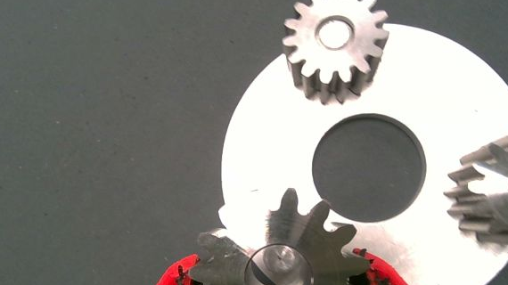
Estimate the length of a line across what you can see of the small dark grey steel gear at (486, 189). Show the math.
Actual size ≈ 3.9 cm
Edges: (486, 146), (486, 240)
Apparent size = 240 - 146 = 94 px
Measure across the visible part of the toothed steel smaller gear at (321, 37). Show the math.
Actual size ≈ 4.2 cm
Edges: (285, 24), (380, 59)
Apparent size = √((380 - 285)² + (59 - 24)²) = 101 px
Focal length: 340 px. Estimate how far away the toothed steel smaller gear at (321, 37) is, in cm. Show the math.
Distance from the camera = focal length × actual size / apparent size = 340 × 4.2 / 101 = 14.1 cm
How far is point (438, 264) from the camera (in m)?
0.149
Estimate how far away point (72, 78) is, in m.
0.202
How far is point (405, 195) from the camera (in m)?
0.160
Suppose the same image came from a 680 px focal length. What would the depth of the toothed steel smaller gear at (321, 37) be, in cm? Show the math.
Distance from the camera = focal length × actual size / apparent size = 680 × 4.2 / 101 = 28.3 cm
